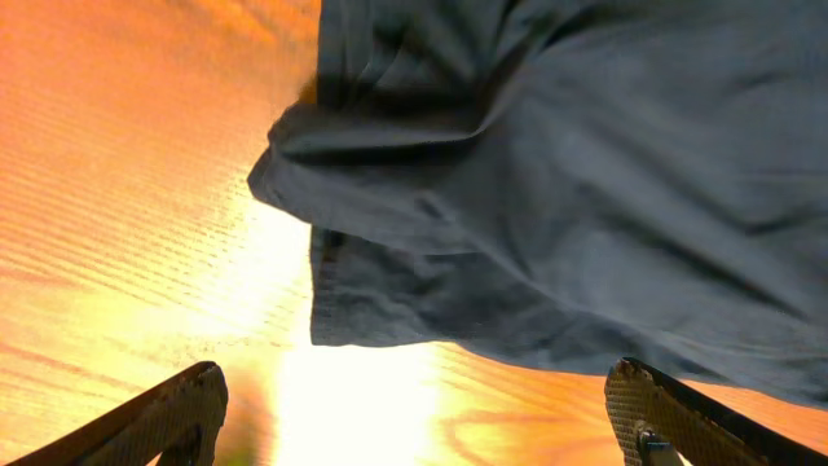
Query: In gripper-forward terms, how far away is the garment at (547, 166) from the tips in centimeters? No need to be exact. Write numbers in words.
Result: seventeen centimetres
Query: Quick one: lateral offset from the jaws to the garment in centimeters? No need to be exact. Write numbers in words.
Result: right: eight centimetres
